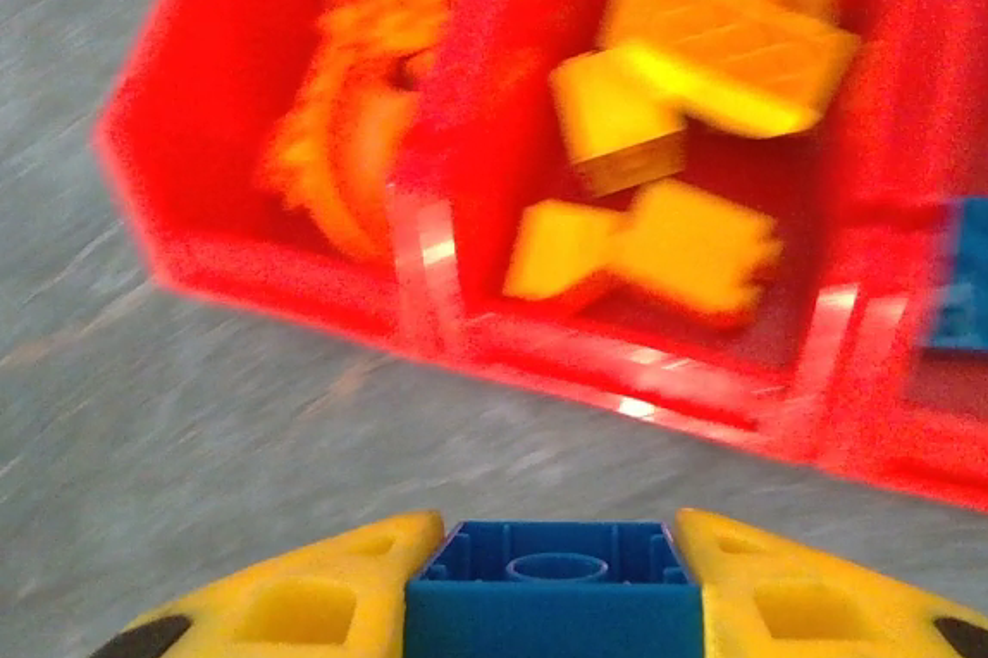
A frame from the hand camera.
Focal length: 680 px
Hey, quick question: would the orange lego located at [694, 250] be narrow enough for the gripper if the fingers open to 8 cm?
yes

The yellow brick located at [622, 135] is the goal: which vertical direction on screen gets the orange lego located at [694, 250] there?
up

